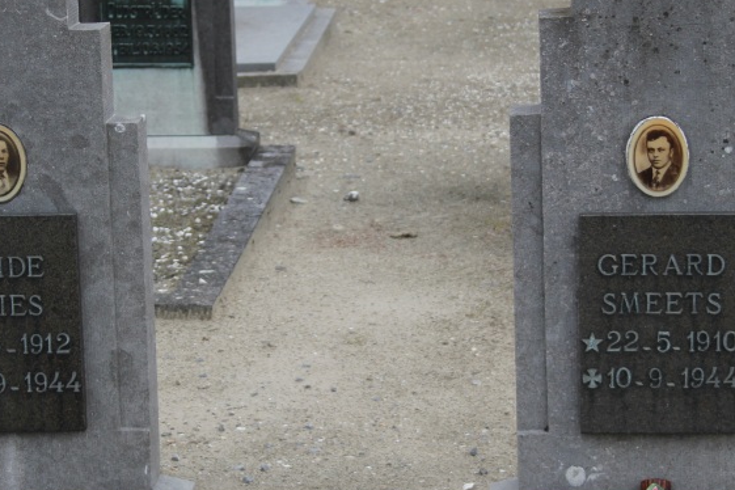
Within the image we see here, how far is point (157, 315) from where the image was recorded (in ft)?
25.6

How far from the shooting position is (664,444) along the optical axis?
533 centimetres

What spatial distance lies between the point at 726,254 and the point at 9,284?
210 cm

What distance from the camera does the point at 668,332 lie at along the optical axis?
5.29m

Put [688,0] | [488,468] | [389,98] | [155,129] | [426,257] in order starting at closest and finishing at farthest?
[688,0] → [488,468] → [426,257] → [155,129] → [389,98]

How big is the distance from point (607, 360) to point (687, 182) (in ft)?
1.89

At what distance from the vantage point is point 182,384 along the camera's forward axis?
716cm

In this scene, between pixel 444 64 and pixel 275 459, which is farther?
pixel 444 64

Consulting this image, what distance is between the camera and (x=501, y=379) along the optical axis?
23.3 ft

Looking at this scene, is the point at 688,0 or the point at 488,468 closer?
the point at 688,0

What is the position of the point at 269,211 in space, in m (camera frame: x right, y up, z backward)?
(-0.50, 0.17, -9.28)

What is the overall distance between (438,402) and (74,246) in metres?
2.03

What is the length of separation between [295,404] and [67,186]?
190cm

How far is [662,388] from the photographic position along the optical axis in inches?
209

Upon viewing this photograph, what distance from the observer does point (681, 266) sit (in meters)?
5.23

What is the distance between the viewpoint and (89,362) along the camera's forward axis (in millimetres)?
5390

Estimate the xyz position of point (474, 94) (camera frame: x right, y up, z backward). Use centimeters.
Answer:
(73, 102, -1223)

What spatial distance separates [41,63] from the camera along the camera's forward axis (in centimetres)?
525

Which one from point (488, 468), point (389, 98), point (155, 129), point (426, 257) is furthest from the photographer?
point (389, 98)

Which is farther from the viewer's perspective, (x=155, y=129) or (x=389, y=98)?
(x=389, y=98)

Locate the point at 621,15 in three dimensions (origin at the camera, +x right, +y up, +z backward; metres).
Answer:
(0.72, 0.65, -5.11)

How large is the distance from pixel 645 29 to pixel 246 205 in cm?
434

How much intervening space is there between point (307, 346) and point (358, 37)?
23.5 feet
